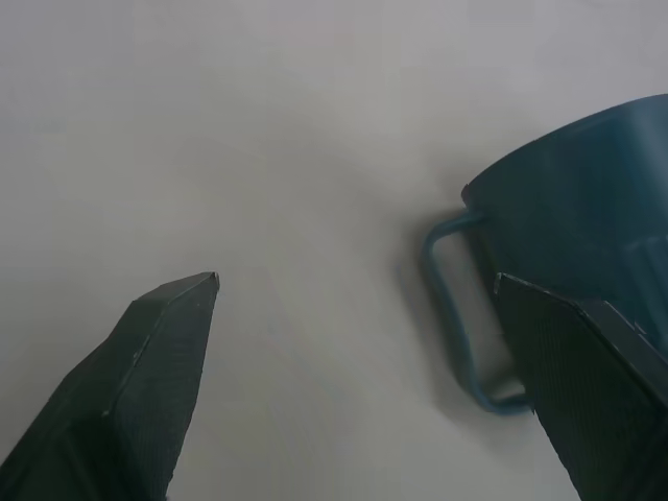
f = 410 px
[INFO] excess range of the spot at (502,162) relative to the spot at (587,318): 0.075 metres
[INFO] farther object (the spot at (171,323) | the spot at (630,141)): the spot at (630,141)
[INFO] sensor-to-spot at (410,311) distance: 0.159 metres
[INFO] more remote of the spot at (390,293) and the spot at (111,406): the spot at (390,293)
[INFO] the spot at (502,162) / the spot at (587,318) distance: 0.088 metres
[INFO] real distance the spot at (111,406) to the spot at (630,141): 0.148 metres
